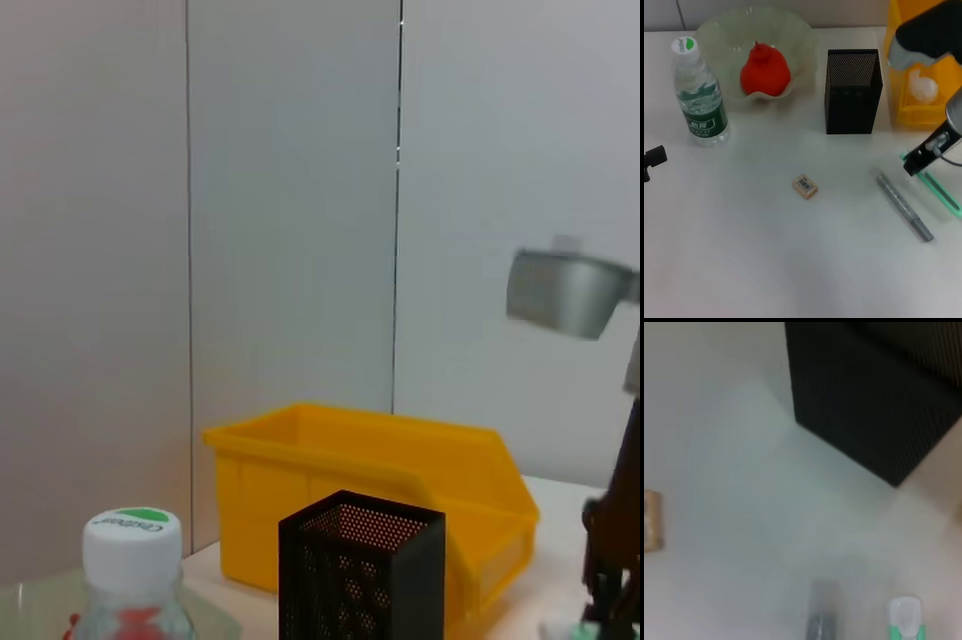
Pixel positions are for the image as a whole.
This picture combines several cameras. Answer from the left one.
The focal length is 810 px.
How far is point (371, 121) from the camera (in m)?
0.921
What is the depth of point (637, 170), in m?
0.855
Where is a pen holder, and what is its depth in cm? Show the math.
Location: (362, 573)
Edge pixels: (279, 565), (446, 565)
Size in the image = 446 − 279 = 167 px
True size ≈ 9.7 cm
Depth = focal length × true size / size in the image = 810 × 9.7 / 167 = 47.0 cm
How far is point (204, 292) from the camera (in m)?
0.676
